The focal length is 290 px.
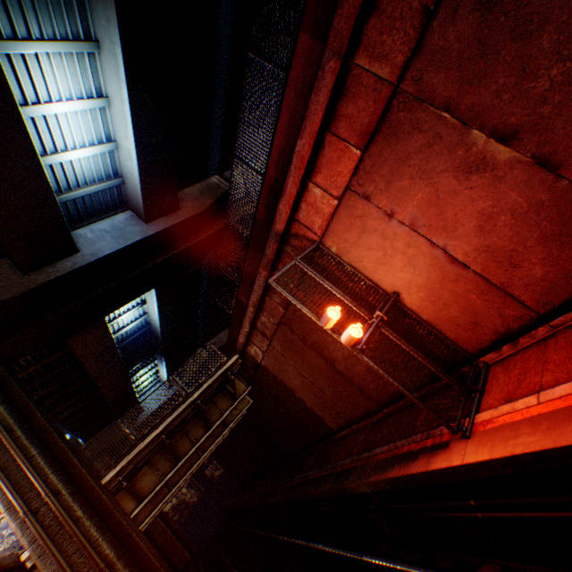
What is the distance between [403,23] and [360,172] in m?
2.36

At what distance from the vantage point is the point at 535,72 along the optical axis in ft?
12.9

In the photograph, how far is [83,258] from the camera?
1263 centimetres

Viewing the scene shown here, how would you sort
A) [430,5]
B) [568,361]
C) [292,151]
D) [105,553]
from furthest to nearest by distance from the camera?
1. [105,553]
2. [292,151]
3. [568,361]
4. [430,5]

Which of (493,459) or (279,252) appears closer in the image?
(493,459)

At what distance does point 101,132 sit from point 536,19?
1401 centimetres

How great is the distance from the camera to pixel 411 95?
16.1 feet

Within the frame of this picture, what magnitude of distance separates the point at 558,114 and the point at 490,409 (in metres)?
4.83

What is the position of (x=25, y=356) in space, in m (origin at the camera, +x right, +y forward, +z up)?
(-11.19, 12.29, -3.01)

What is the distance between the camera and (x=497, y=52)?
404 cm

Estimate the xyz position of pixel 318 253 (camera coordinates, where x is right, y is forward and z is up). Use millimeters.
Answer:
(918, 8047, 918)

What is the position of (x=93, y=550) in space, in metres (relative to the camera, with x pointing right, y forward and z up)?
(-5.19, 7.70, -7.14)

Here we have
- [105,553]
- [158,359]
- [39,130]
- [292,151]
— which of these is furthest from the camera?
[158,359]

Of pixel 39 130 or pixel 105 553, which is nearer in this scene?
pixel 105 553

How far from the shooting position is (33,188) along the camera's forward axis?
387 inches

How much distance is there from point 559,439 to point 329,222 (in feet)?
18.5

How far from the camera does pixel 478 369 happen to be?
6.64 m

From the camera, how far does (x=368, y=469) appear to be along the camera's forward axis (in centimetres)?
789

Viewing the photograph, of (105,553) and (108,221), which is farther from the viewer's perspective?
(108,221)

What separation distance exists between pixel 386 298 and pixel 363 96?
14.4 ft

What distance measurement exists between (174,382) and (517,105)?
14.2 m

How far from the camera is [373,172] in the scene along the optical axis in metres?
5.94

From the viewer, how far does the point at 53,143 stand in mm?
10859
